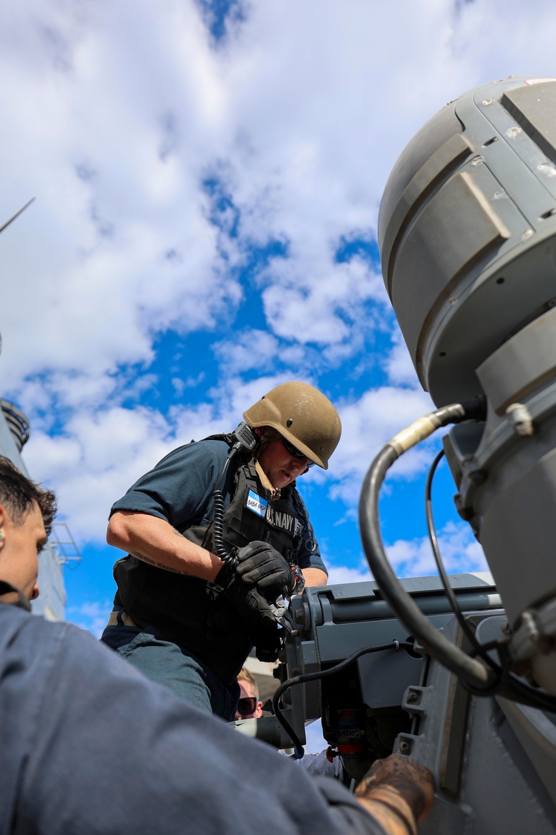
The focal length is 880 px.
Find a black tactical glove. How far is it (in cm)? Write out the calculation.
Location: (265, 569)
Endpoints: (241, 548), (289, 592)
Size in the image = sqrt((289 - 241)^2 + (592 - 548)^2) = 65 px
True size ≈ 15.8 cm
Distance from the camera = focal length * true size / size in the image = 880 * 15.8 / 65 = 213.9 cm
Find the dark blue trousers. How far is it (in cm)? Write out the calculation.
Location: (173, 667)
Endpoints: (109, 625), (234, 709)
Size in the image = sqrt((234 - 109)^2 + (709 - 625)^2) = 151 px
True size ≈ 37.3 cm
Distance from the camera = focal length * true size / size in the image = 880 * 37.3 / 151 = 217.4 cm
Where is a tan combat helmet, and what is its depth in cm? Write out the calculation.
Location: (299, 419)
Endpoints: (262, 397), (337, 442)
Size in the image = sqrt((337 - 262)^2 + (442 - 397)^2) = 87 px
True size ≈ 25.8 cm
Distance from the camera = focal length * true size / size in the image = 880 * 25.8 / 87 = 261.0 cm
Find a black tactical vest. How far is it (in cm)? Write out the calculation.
Location: (194, 594)
Endpoints: (169, 637), (289, 485)
Size in the image = sqrt((289 - 169)^2 + (637 - 485)^2) = 194 px
True size ≈ 50.1 cm
Distance from the camera = focal length * true size / size in the image = 880 * 50.1 / 194 = 227.3 cm
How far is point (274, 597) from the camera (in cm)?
217.9
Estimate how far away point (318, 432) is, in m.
2.58
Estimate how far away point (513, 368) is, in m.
1.34
